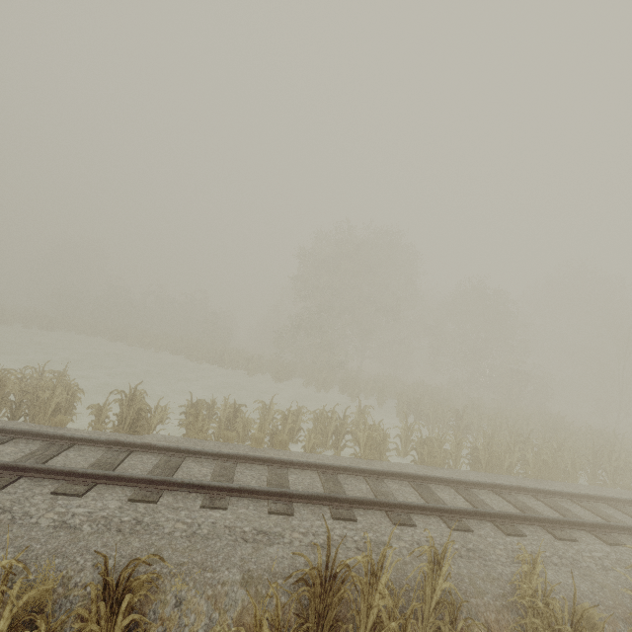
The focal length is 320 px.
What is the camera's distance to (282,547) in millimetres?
5219

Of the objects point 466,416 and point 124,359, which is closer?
point 466,416

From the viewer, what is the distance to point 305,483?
7.26 metres

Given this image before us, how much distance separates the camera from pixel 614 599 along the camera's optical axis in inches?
212

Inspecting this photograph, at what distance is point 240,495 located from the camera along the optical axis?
6152 mm

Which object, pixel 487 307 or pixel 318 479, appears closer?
pixel 318 479

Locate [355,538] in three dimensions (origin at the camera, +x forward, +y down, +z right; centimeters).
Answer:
(564, 397, 70)

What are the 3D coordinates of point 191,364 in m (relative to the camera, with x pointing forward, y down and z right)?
(27.48, 4.25, -10.86)

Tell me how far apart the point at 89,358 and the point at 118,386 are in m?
9.43

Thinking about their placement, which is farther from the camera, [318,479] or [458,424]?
[458,424]

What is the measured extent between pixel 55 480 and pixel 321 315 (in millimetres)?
22963

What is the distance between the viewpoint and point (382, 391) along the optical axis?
21266 mm

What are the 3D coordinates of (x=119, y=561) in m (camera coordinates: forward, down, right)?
(4.38, 3.40, -2.72)

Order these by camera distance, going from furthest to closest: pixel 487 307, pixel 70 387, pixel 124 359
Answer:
pixel 487 307 > pixel 124 359 > pixel 70 387

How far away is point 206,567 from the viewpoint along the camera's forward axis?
4539 millimetres

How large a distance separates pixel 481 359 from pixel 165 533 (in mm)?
27676

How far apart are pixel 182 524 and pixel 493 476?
9668 mm

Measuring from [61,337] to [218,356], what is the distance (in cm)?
1792

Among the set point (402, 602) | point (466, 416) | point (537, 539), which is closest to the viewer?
point (402, 602)

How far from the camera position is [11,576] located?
3.99m

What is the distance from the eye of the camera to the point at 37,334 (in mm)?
31016
